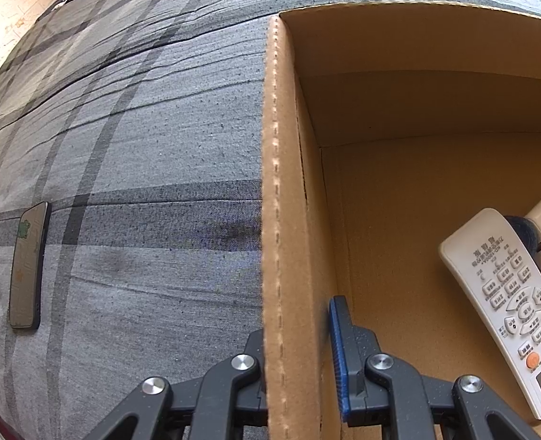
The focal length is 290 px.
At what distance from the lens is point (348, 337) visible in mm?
89

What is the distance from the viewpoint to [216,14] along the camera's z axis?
0.348 meters

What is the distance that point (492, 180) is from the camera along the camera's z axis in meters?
0.158

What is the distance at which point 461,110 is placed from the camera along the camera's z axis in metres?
0.150

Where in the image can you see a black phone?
(29, 265)

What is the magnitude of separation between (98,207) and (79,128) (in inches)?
6.23

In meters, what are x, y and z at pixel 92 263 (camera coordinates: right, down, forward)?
(-0.159, 0.036, 0.225)

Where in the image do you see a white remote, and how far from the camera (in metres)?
(511,305), 0.111 metres

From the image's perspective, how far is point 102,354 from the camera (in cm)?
18.8

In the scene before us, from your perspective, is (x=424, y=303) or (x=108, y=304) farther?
(x=108, y=304)

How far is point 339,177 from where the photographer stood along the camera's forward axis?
0.191m

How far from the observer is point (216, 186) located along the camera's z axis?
0.716 ft

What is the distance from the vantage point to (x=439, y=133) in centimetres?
17.9

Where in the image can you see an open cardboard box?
(457, 45)

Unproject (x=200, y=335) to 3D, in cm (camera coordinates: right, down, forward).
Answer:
(-4.7, 7.4, 17.7)

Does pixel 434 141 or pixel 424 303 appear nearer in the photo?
pixel 424 303

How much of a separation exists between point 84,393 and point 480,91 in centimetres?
36.4

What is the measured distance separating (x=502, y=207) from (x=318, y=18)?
0.162 meters

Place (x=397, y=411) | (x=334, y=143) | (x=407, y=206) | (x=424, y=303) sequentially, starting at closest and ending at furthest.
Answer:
(x=397, y=411)
(x=424, y=303)
(x=407, y=206)
(x=334, y=143)

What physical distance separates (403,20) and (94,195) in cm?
28.9
